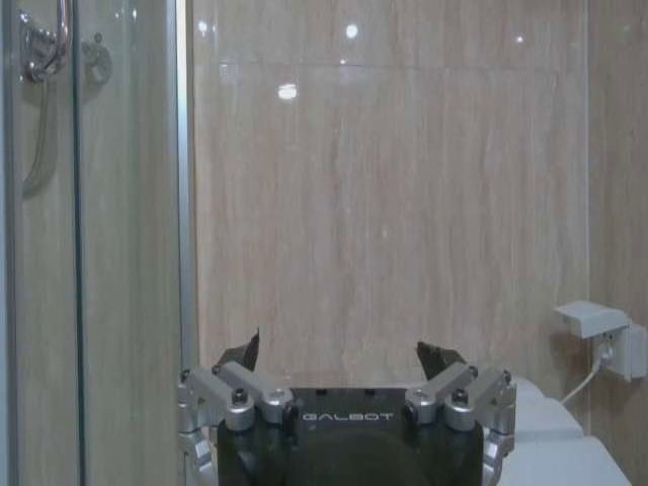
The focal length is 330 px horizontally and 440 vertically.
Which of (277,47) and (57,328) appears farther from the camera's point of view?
(277,47)

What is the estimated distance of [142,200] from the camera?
59.6 cm

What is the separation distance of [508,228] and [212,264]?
0.773 meters

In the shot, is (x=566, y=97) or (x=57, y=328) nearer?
(x=57, y=328)

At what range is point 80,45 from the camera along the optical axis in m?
0.440

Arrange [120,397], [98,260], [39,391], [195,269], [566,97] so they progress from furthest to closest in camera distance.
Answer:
[566,97], [195,269], [120,397], [98,260], [39,391]

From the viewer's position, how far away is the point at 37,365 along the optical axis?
359 millimetres

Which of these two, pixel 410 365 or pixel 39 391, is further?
pixel 410 365

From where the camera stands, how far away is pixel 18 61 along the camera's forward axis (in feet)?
1.223

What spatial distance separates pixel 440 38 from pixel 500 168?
30.7 centimetres

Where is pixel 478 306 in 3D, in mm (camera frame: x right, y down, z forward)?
(403, 115, 860)

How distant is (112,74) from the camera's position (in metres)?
0.510

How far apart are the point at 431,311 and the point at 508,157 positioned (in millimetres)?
383

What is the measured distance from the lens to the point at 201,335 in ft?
2.554

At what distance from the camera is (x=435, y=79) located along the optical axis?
0.874 meters

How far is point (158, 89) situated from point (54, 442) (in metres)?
0.521

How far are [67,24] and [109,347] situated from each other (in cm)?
32.9

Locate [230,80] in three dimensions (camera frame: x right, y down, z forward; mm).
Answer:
(-236, -312, 817)

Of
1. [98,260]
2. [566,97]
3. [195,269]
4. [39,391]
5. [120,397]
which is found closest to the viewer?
[39,391]

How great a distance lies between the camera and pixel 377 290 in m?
0.836

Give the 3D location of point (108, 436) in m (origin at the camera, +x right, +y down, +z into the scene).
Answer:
(-0.326, 0.214, 0.495)

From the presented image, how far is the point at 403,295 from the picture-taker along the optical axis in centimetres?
84.2

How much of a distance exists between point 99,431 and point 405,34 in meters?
0.910
